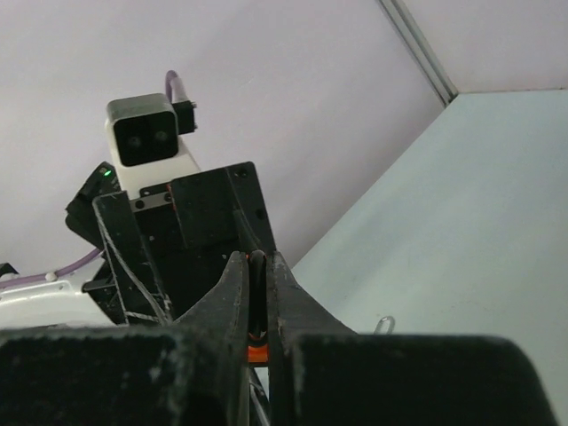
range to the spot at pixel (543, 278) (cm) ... 45.9
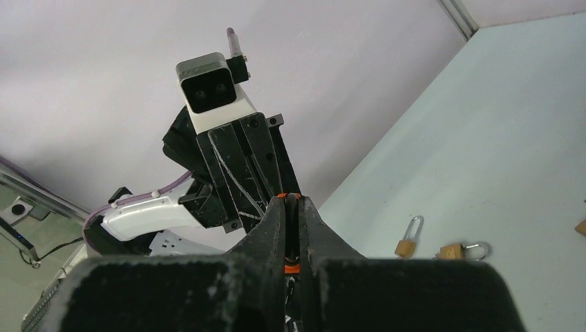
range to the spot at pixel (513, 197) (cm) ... 42.9
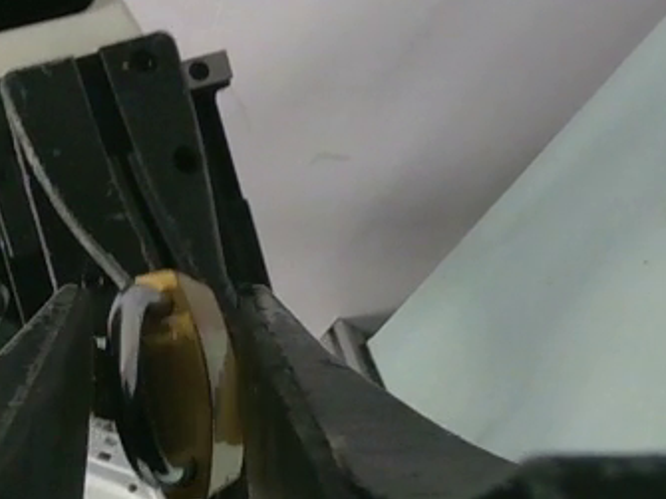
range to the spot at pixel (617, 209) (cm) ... 63.5
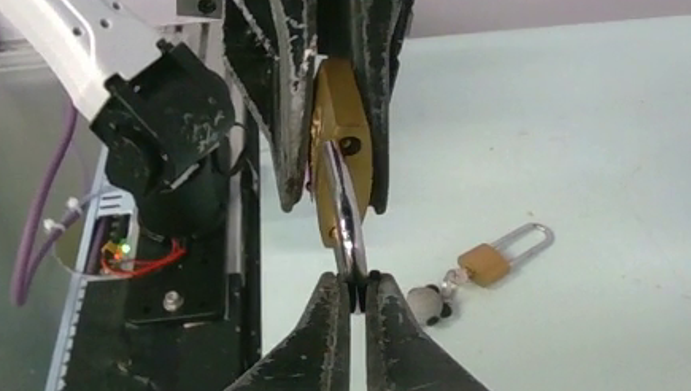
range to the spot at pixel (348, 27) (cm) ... 17.5
